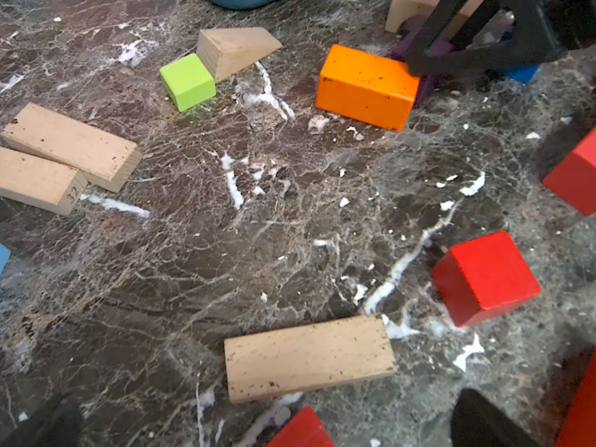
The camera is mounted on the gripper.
### If the aim is to nudge the red curved wooden block @ (x=592, y=178) so it ends up further from the plain wooden bar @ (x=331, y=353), should the gripper contact the red curved wooden block @ (x=592, y=178) on its right or left side from the camera's perspective?
A) right B) left
B

### Suppose the robot wants the red curved wooden block @ (x=592, y=178) dead centre in its view. Should it rotate the camera left or right?
A) left B) right
B

### Which of the plain wooden bar or the red curved wooden block @ (x=592, y=178) sits with a smaller gap to the image's upper border?
A) the plain wooden bar B) the red curved wooden block
B

